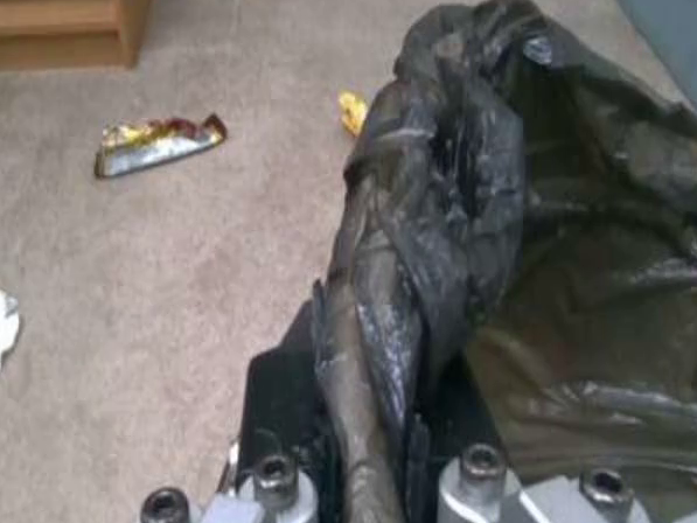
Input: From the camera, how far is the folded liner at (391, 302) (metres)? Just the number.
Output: 0.130
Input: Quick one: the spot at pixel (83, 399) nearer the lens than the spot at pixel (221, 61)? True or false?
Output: True.
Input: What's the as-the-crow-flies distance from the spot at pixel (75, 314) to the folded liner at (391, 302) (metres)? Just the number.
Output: 0.655
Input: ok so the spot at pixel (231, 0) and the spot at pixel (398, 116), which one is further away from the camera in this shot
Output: spot at pixel (231, 0)
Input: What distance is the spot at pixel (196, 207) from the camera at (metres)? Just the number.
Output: 0.814
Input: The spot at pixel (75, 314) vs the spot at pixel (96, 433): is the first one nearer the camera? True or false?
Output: False.
